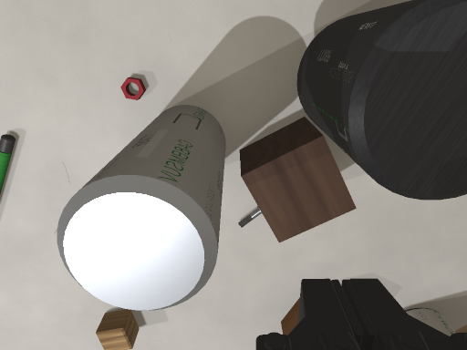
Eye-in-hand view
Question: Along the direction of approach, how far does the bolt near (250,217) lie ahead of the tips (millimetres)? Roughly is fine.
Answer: 138 mm

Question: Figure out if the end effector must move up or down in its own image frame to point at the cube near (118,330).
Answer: down

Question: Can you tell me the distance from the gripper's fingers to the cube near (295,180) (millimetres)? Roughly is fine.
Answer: 93 mm

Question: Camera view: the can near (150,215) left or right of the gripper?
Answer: left

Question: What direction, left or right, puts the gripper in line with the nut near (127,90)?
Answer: left

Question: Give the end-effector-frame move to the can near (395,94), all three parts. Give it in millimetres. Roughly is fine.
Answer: right by 23 mm; up by 60 mm; forward by 32 mm

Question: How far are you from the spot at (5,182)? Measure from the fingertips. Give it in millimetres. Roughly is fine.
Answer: 246 mm

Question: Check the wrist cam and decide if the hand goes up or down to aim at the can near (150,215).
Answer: up

